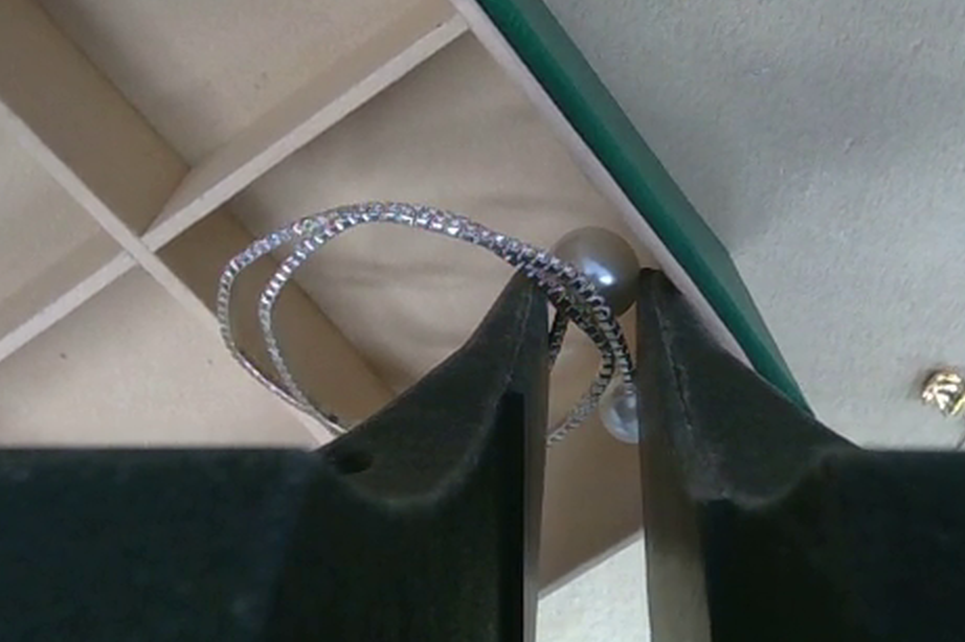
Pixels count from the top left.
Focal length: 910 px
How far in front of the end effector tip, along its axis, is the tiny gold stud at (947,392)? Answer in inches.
Estimated 0.8 in.
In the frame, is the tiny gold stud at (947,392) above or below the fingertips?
The tiny gold stud at (947,392) appears below the fingertips in the frame.
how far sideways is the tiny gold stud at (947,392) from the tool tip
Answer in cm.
Best guess: 8.7 cm right.
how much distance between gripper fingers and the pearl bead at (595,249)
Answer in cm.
0.8 cm away.
